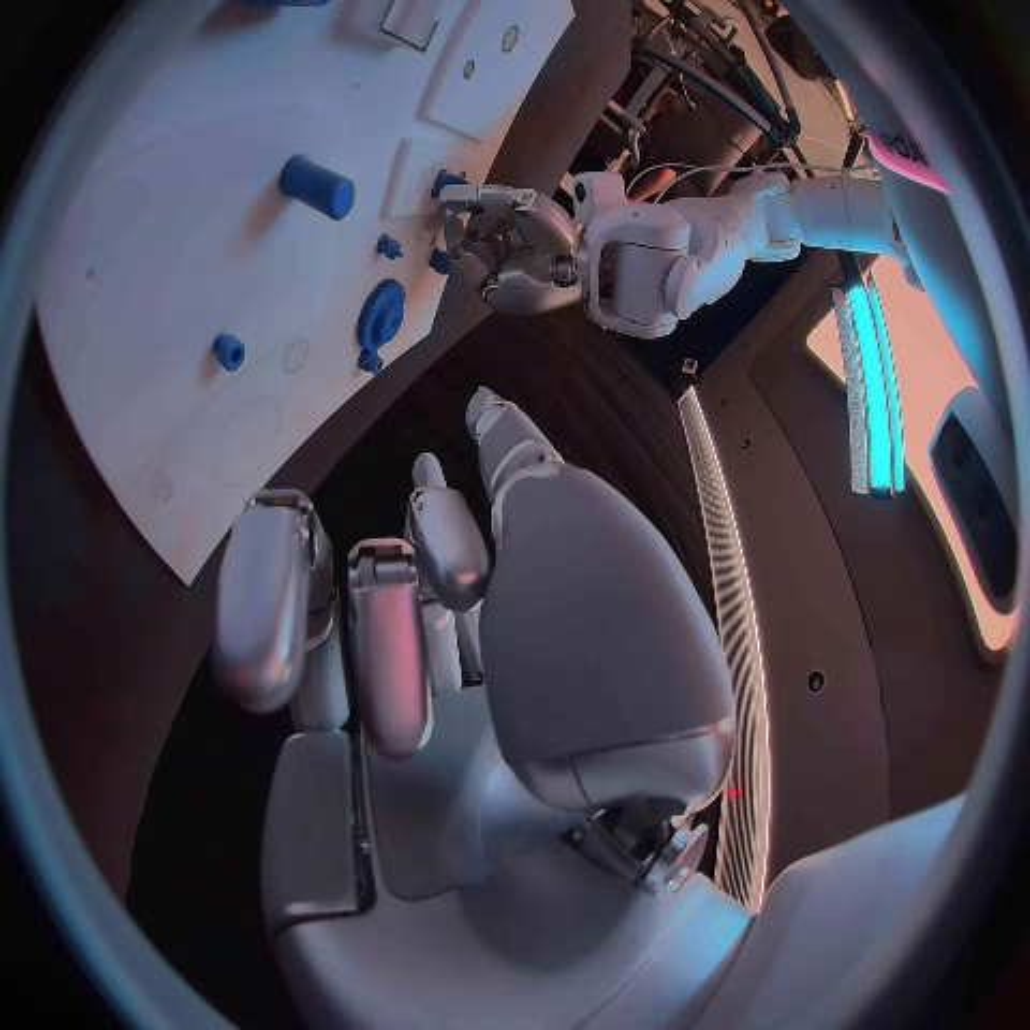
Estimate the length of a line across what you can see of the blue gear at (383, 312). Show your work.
Real size ≈ 6.0 cm
Opposite edges: (365, 350), (398, 283)
Apparent size = √((398 − 365)² + (350 − 283)²) = 75 px
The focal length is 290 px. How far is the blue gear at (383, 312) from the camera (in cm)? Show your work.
Distance = focal length × real size ÷ apparent size = 290 × 6.0 ÷ 75 = 23.2 cm
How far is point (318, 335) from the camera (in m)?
0.181
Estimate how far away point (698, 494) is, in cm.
182.1
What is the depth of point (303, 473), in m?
0.276
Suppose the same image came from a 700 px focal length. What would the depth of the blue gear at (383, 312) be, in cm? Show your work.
Distance = focal length × real size ÷ apparent size = 700 × 6.0 ÷ 75 = 56.0 cm
